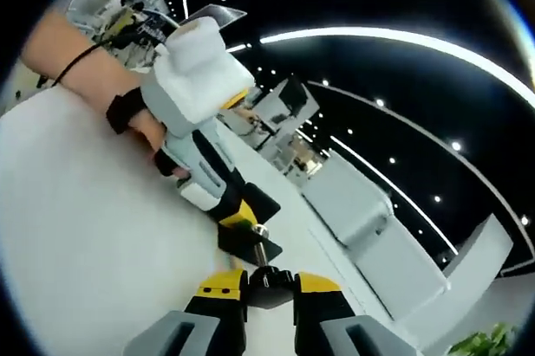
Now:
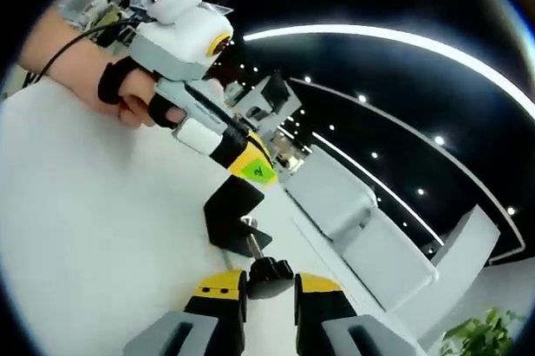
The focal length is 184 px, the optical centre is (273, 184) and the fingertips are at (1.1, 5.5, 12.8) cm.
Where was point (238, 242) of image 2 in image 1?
[246, 249]
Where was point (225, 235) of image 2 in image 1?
[235, 243]
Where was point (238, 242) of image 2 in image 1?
[246, 250]
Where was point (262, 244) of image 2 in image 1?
[270, 255]
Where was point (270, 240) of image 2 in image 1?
[279, 251]
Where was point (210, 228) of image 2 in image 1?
[220, 233]
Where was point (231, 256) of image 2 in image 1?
[236, 260]
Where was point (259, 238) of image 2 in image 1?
[268, 248]
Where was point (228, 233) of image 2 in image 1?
[237, 240]
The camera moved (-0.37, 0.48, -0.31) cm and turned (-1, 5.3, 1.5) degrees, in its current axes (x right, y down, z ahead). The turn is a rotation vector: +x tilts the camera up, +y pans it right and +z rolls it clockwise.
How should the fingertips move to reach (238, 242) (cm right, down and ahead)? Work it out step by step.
Same point in image 1: (246, 249)
Lens distortion: small
Corrected for the turn = (246, 249) rotated by (1, -5.3, -1.5) degrees = (230, 247)
Disparity in x = 230 − 238 = -8 px, too small to triangulate
Depth by eye ≈ 15.1 cm
Right of the camera ≈ -2.9 cm
Down from the camera ≈ 5.0 cm
From the fingertips = (right, down, depth) − fingertips = (-2.9, 5.0, 15.1) − (1.1, 5.5, 12.8) = (-4.0, -0.5, 2.3) cm
Between the fingers? no
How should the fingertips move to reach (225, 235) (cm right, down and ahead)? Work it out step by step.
Same point in image 1: (235, 243)
Lens distortion: small
Corrected for the turn = (235, 243) rotated by (1, -5.3, -1.5) degrees = (219, 242)
Disparity in y = 242 − 235 = 7 px, too small to triangulate
Depth by eye ≈ 14.3 cm
Right of the camera ≈ -3.9 cm
Down from the camera ≈ 4.1 cm
From the fingertips = (right, down, depth) − fingertips = (-3.9, 4.1, 14.3) − (1.1, 5.5, 12.8) = (-5.0, -1.4, 1.5) cm
Between the fingers? no
